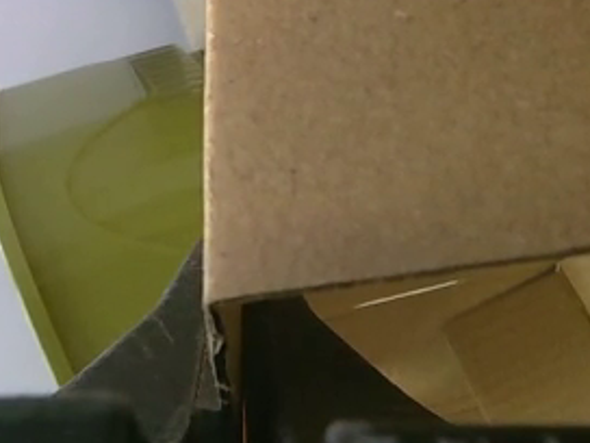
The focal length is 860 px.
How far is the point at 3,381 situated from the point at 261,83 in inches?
28.39

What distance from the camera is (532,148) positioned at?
88 mm

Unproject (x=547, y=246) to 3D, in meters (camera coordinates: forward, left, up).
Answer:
(0.084, -0.024, -0.002)

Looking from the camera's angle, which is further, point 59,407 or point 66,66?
point 66,66

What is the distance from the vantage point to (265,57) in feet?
0.323

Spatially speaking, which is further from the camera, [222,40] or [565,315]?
[565,315]

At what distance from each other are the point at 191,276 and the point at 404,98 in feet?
0.147

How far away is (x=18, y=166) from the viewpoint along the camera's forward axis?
440 mm

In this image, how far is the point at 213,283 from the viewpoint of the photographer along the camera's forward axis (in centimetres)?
9.0

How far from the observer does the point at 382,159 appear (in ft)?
0.298

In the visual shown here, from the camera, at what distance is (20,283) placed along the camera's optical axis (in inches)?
16.54

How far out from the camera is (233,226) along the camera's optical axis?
0.092m

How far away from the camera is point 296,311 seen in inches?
4.26

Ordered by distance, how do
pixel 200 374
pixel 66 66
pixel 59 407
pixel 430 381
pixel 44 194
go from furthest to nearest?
pixel 66 66 > pixel 44 194 > pixel 430 381 > pixel 200 374 > pixel 59 407

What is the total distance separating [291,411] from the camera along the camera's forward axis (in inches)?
3.01

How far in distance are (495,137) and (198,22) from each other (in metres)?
0.591

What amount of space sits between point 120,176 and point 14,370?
379mm

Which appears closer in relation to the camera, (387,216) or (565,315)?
(387,216)

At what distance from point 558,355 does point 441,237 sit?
164 millimetres

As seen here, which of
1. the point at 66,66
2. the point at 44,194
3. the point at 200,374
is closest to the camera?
the point at 200,374

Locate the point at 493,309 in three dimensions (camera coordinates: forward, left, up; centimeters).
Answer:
(24.0, -5.4, -2.4)

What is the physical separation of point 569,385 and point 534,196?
16.3 cm

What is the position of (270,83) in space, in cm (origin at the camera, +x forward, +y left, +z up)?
(9.7, 0.3, 1.6)
